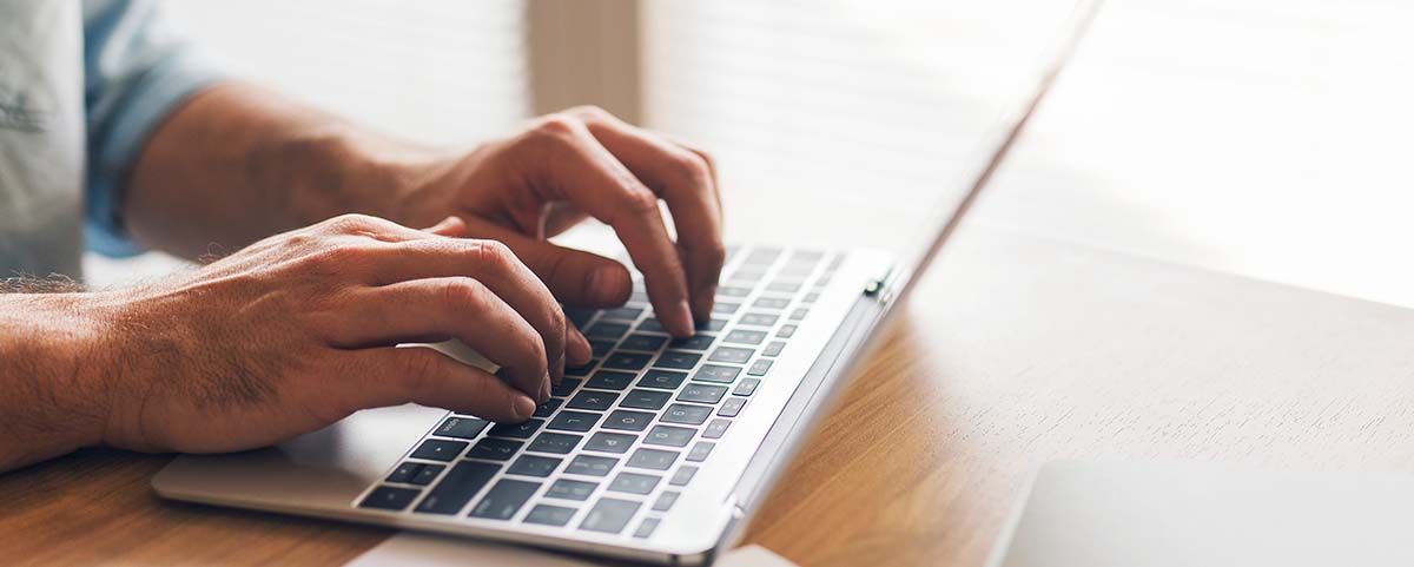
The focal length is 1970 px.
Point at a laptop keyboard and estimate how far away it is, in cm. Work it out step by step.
Location: (621, 413)
Edge pixels: (362, 507), (841, 261)
Size in the image = √((841 − 362)² + (507 − 261)²) = 538 px
Physical size ≈ 19.5 cm
Distance from the camera = focal length × physical size ÷ size in the image = 1970 × 19.5 ÷ 538 = 71.4 cm
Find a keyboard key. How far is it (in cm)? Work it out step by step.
Location: (457, 487)
Edge pixels: (417, 511), (495, 465)
Size in the image = √((495 − 417)² + (511 − 465)²) = 91 px
Physical size ≈ 3.1 cm
Distance from the camera = focal length × physical size ÷ size in the image = 1970 × 3.1 ÷ 91 = 67.1 cm
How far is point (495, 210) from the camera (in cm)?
89.5
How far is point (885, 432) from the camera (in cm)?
74.3
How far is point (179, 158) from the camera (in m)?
1.060
